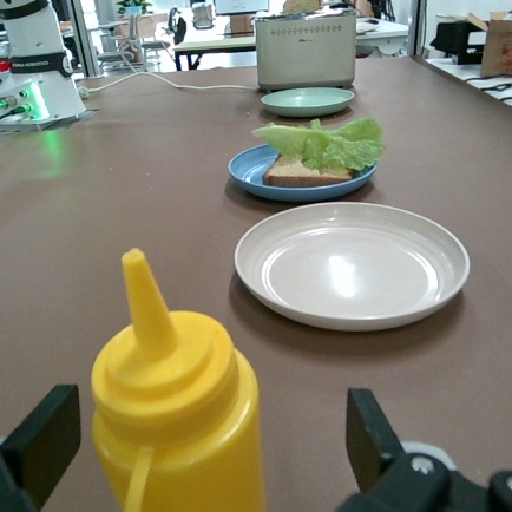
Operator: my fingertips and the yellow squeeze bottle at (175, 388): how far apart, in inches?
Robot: 2.5 inches.
